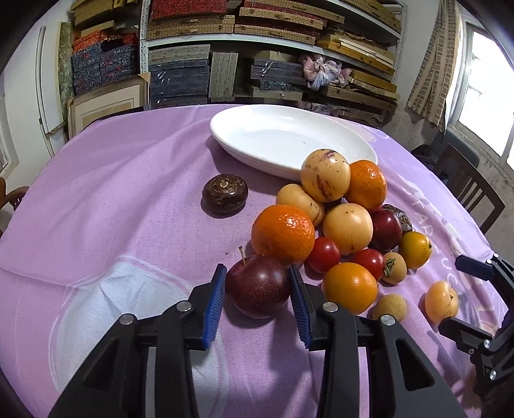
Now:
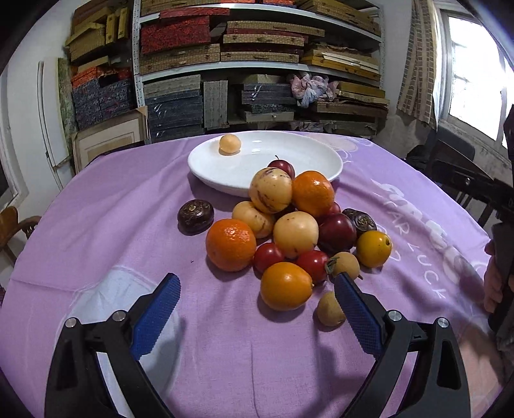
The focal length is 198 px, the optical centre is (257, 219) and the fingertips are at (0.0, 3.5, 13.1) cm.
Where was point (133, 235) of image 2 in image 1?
[144, 215]
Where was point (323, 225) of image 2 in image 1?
[374, 221]
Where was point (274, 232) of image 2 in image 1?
[328, 224]
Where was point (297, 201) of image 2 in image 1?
[352, 192]
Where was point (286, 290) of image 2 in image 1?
[356, 294]
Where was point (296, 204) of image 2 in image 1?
[349, 194]
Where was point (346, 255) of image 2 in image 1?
[397, 256]
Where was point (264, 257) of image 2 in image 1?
[321, 253]
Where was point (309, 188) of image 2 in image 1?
[369, 180]
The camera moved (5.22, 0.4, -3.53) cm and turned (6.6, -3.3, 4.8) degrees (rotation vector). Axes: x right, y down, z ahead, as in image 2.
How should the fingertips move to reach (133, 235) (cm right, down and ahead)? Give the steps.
In image 1: (144, 215)
Lens distortion: too large to triangulate
Estimated depth ≈ 20.1 cm
Right of the camera ≈ -14.7 cm
Down from the camera ≈ 1.9 cm
From the fingertips = (right, down, depth) - fingertips = (-14.7, 1.9, 20.1) - (0.0, 3.5, 13.1) = (-14.7, -1.6, 7.0) cm
Would the fingertips close on that exact spot? no
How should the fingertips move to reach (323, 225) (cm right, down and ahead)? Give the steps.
In image 1: (374, 221)
Lens distortion: too large to triangulate
Estimated depth ≈ 18.8 cm
Right of the camera ≈ 6.5 cm
Down from the camera ≈ 0.6 cm
From the fingertips = (right, down, depth) - fingertips = (6.5, 0.6, 18.8) - (0.0, 3.5, 13.1) = (6.5, -2.9, 5.7) cm
Would the fingertips close on that exact spot? no
